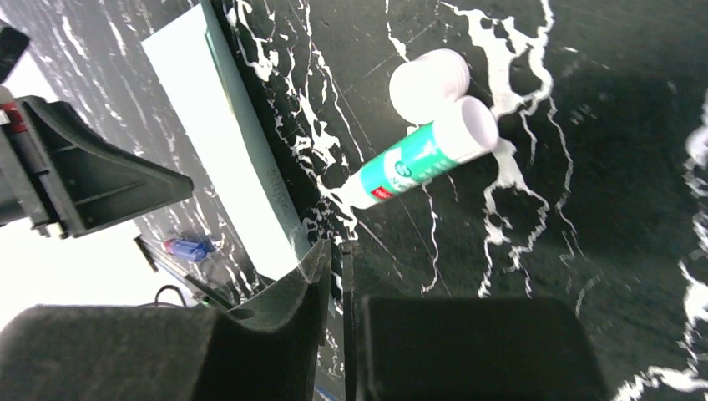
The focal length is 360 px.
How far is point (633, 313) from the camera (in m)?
0.130
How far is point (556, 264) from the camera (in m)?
0.140
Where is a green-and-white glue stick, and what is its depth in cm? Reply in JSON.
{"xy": [458, 138], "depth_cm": 11.8}
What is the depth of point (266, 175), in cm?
23.4
